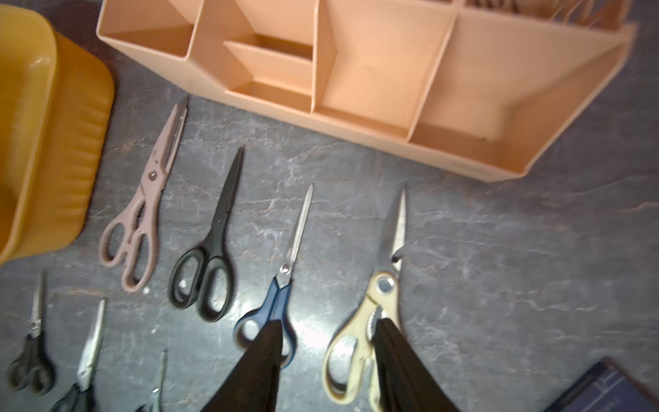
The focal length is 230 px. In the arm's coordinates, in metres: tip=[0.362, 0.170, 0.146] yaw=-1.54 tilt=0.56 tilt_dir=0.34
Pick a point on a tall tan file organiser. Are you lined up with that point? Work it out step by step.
Tall tan file organiser: at (456, 84)
Where the gripper would land: (352, 267)
Offset right in the picture ≈ 0.088 m
Offset up in the picture ≈ 0.147 m
Picture right, in the arm's axes = (cos(yaw), sin(yaw)) = (cos(-1.54), sin(-1.54)) = (0.031, -1.000)
Picture up, in the arm's axes = (-sin(yaw), cos(yaw)) = (1.000, 0.031)
Move = offset right × picture right + offset up × picture up = 0.088 × (0.031, -1.000) + 0.147 × (1.000, 0.031) = (0.150, -0.083) m
Target = tip + move = (0.362, 0.170) + (0.150, -0.083) = (0.512, 0.087) m
Length of the move = √(0.150² + (-0.083)²) = 0.171 m
Lined up (within 0.02 m)? 0.171 ≥ 0.02, so no
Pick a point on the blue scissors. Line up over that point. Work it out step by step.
Blue scissors: at (271, 311)
Where the gripper would land: (352, 267)
Offset right in the picture ≈ -0.081 m
Offset up in the picture ≈ -0.043 m
Picture right, in the arm's axes = (cos(yaw), sin(yaw)) = (cos(-1.54), sin(-1.54)) = (0.031, -1.000)
Picture up, in the arm's axes = (-sin(yaw), cos(yaw)) = (1.000, 0.031)
Move = offset right × picture right + offset up × picture up = -0.081 × (0.031, -1.000) + (-0.043) × (1.000, 0.031) = (-0.046, 0.080) m
Target = tip + move = (0.362, 0.170) + (-0.046, 0.080) = (0.316, 0.250) m
Length of the move = √((-0.046)² + 0.080²) = 0.092 m
Lined up before moving (within 0.02 m)? 0.092 ≥ 0.02, so no
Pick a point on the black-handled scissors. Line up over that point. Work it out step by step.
Black-handled scissors: at (209, 253)
Where the gripper would land: (352, 267)
Offset right in the picture ≈ -0.152 m
Offset up in the picture ≈ 0.010 m
Picture right, in the arm's axes = (cos(yaw), sin(yaw)) = (cos(-1.54), sin(-1.54)) = (0.031, -1.000)
Picture up, in the arm's axes = (-sin(yaw), cos(yaw)) = (1.000, 0.031)
Move = offset right × picture right + offset up × picture up = -0.152 × (0.031, -1.000) + 0.010 × (1.000, 0.031) = (0.005, 0.152) m
Target = tip + move = (0.362, 0.170) + (0.005, 0.152) = (0.367, 0.322) m
Length of the move = √(0.005² + 0.152²) = 0.152 m
Lined up before moving (within 0.02 m)? 0.152 ≥ 0.02, so no
